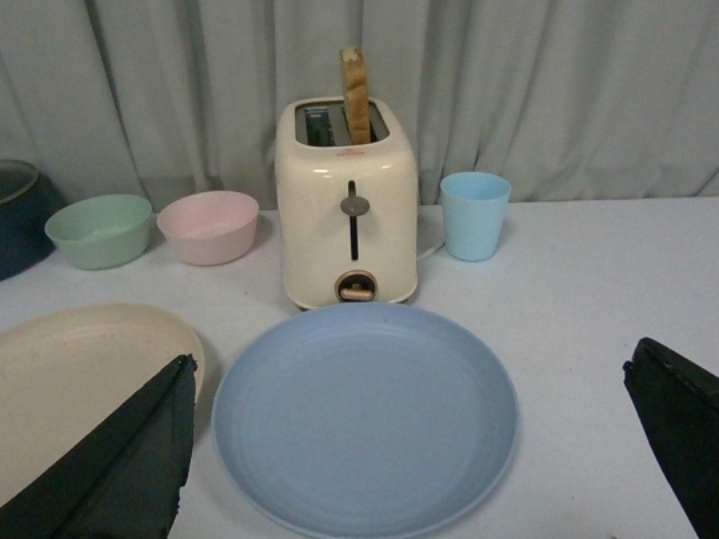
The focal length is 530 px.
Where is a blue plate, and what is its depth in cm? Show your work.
Location: (363, 419)
Opposite edges: (214, 423), (516, 423)
Span in the image = 516 - 214 = 302 px
Physical span ≈ 22.0 cm
Distance from the camera = focal length * physical span / span in the image = 530 * 22.0 / 302 = 38.6 cm
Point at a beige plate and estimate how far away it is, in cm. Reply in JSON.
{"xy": [42, 407], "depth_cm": 42.7}
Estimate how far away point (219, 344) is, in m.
0.496
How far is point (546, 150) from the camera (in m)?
0.678
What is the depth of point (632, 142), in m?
0.669
